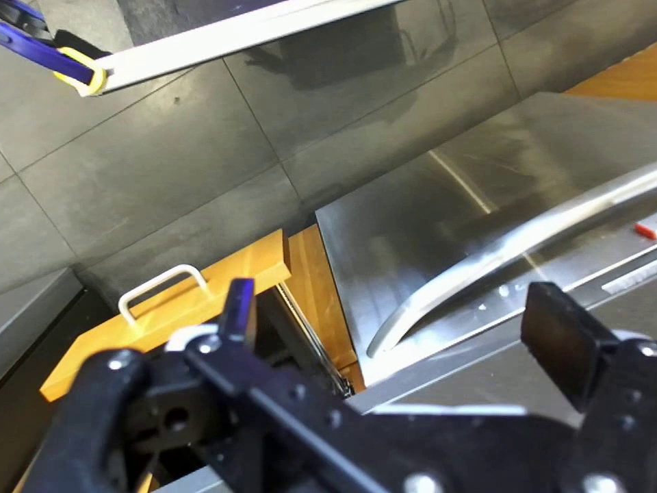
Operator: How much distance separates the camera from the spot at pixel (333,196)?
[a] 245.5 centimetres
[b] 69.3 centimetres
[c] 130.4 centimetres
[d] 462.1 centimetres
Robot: c
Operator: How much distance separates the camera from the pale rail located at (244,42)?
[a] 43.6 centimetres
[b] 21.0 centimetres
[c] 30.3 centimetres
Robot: a
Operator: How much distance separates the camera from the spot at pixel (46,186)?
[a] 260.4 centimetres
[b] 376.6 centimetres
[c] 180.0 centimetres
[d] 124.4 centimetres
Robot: d
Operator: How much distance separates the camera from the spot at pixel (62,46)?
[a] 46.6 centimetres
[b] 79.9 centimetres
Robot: a
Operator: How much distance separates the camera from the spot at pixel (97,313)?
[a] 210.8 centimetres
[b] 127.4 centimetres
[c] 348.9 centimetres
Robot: b
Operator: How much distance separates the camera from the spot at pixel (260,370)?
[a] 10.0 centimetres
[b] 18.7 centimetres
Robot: a
